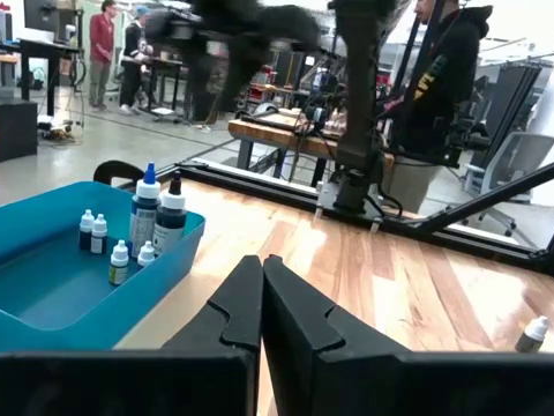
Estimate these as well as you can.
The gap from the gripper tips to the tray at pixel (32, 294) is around 335 millimeters.
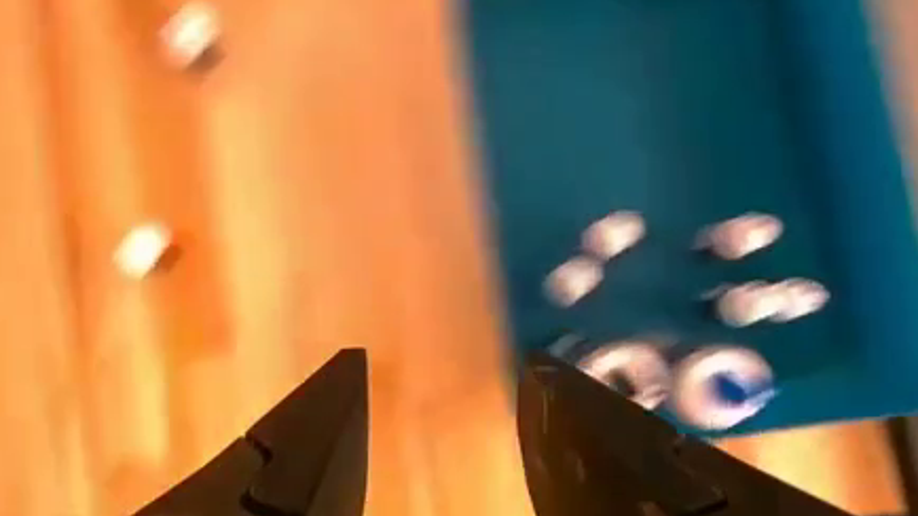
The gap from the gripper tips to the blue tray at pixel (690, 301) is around 283 millimeters.
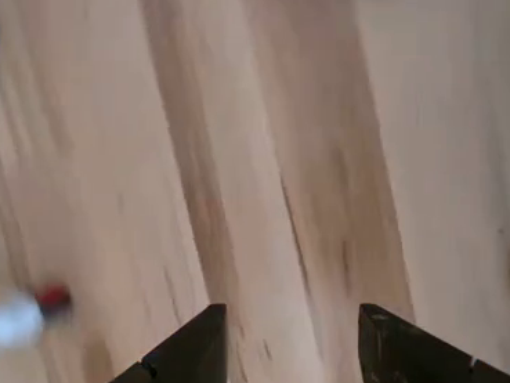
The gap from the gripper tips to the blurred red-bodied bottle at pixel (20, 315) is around 137 millimeters.
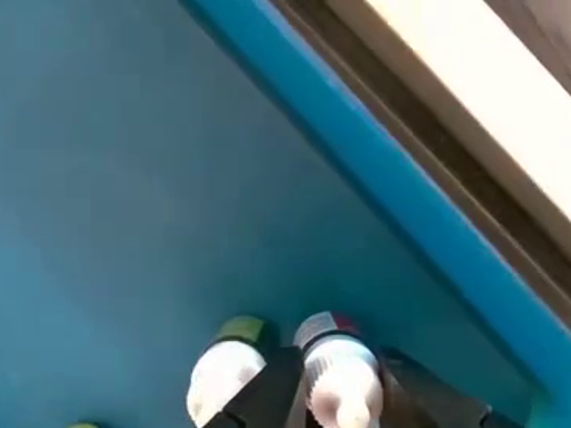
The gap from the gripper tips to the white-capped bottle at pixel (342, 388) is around 15 millimeters.
